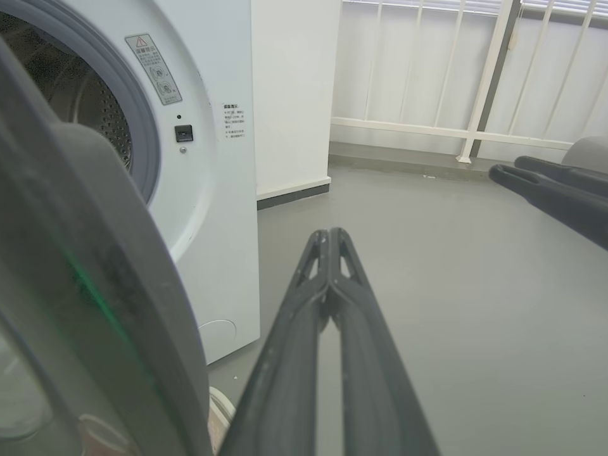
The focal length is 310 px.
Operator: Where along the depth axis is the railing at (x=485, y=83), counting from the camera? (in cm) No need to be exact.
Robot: 157 cm
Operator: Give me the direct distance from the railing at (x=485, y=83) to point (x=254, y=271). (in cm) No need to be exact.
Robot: 169 cm
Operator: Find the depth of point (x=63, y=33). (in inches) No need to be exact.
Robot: 13 in
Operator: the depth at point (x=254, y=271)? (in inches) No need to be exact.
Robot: 24 in
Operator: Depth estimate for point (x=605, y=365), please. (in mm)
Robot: 659 mm
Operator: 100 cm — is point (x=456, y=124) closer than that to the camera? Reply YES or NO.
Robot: NO
